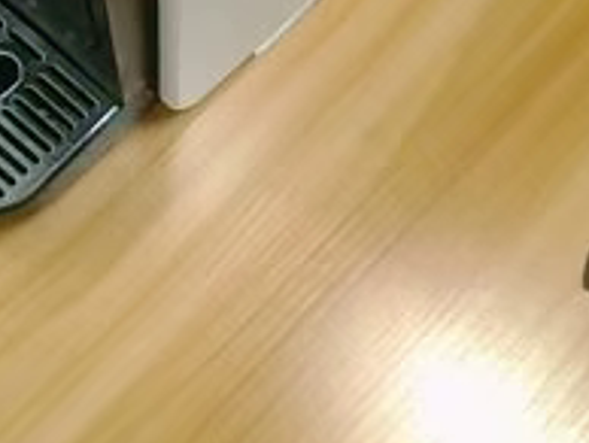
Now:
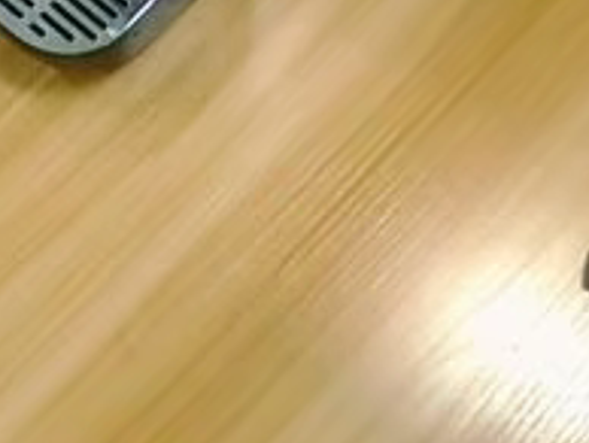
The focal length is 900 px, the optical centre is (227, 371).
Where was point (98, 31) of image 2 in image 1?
[6, 188]
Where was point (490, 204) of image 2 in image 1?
[409, 371]
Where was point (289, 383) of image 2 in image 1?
out of view
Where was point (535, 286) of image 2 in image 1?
out of view
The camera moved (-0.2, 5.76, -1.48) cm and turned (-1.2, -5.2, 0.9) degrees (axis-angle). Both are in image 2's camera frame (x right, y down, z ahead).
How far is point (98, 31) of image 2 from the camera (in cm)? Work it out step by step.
Same point in image 1: (6, 188)
Lens distortion: small
With the camera's turn undone = (6, 188) rotated by (1.2, 5.2, -0.9) degrees = (87, 175)
Disparity in y = 175 - 31 = 144 px
Pixels from centre = 175 - 371 = -196 px
Depth = (focal length * move down - pixels from centre * move ahead) / disparity = (900 * 5.76 - (-196) * (-1.48)) / 144 = (5184 - 290.08) / 144 = 4893.92 / 144 = 34.0 cm
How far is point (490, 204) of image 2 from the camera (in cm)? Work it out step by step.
Same point in image 1: (409, 371)
Lens distortion: small
With the camera's turn undone = (409, 371) rotated by (1.2, 5.2, -0.9) degrees = (496, 348)
Disparity in y = 348 - 204 = 144 px
Pixels from centre = 348 - 371 = -23 px
Depth = (focal length * move down - pixels from centre * move ahead) / disparity = (900 * 5.76 - (-23) * (-1.48)) / 144 = (5184 - 34.04) / 144 = 5149.96 / 144 = 35.8 cm
